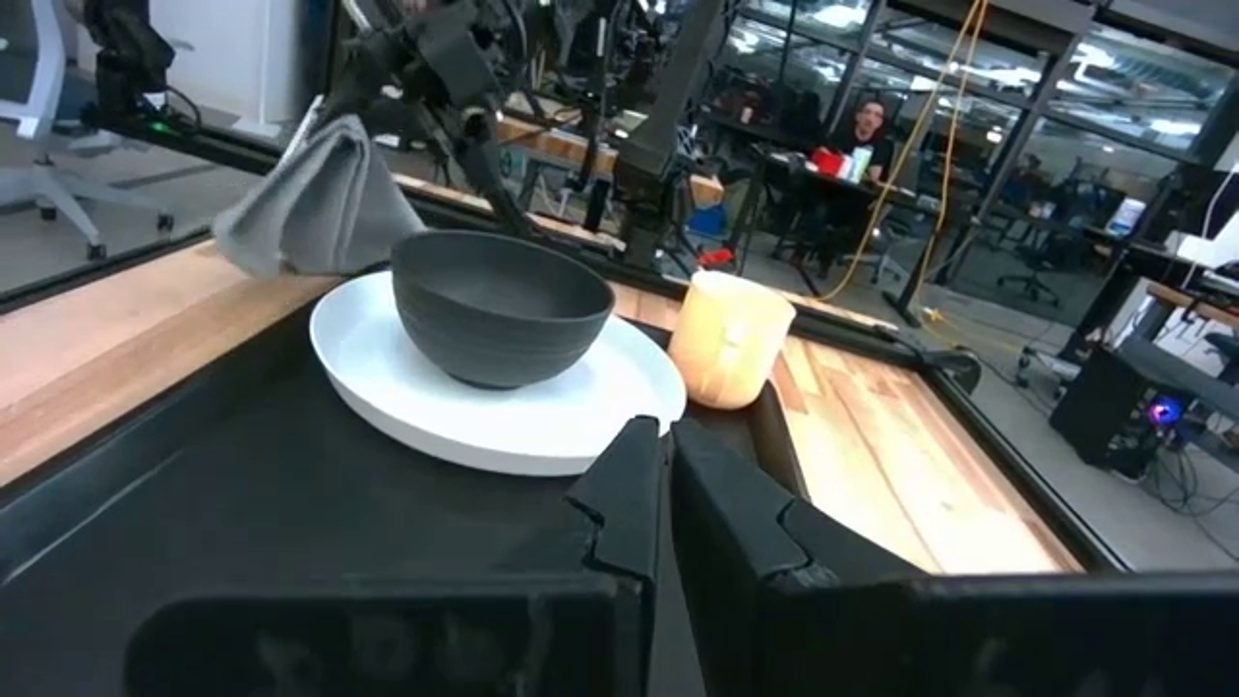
### Is the mug wider than 5 cm across?
A) Yes B) No
A) Yes

### right or left: where does the mug have to go to get to the grey napkin at <324, 215>?
A) left B) right
A) left

